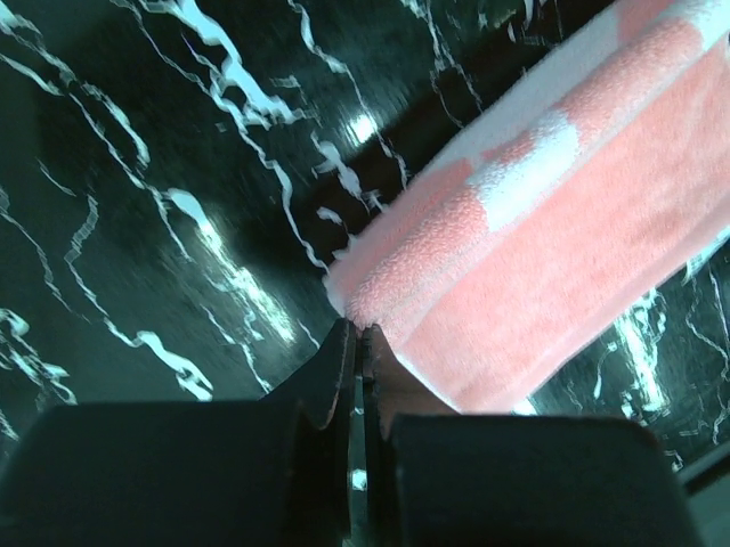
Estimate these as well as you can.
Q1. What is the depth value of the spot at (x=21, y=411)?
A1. 21.9 centimeters.

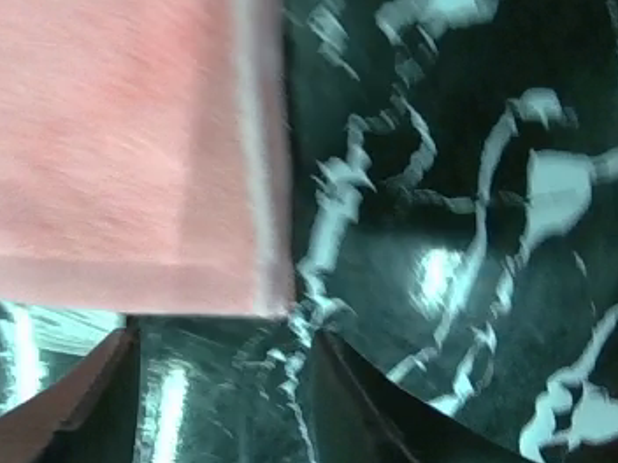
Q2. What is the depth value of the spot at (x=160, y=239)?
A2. 17.7 centimeters.

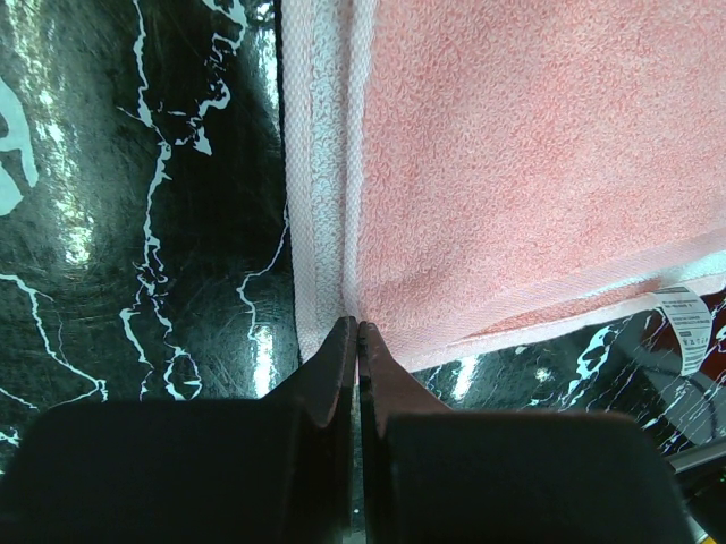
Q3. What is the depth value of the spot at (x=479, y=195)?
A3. 14.4 centimeters.

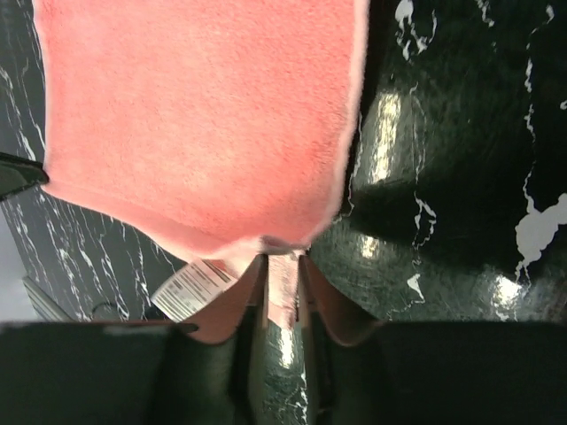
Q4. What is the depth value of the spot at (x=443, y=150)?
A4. 12.3 centimeters.

